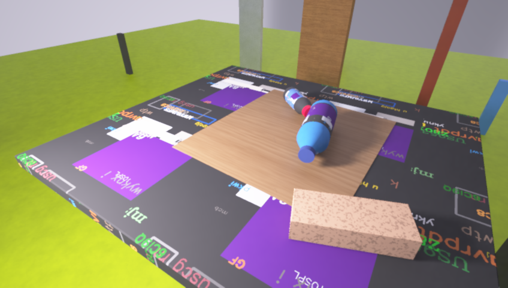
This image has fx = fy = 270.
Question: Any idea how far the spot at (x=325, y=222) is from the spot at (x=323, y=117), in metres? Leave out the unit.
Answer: 0.256

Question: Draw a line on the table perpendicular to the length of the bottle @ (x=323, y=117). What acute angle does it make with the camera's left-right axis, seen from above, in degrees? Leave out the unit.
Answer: 21

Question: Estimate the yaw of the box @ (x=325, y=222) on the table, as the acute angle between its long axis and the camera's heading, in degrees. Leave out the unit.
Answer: 79

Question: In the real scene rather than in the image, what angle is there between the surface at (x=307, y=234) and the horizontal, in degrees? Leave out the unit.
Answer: 90

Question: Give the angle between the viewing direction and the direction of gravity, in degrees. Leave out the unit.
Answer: 57

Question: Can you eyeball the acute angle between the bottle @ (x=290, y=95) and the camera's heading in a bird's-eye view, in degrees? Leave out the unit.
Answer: 17

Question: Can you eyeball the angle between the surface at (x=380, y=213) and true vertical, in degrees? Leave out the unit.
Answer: 90

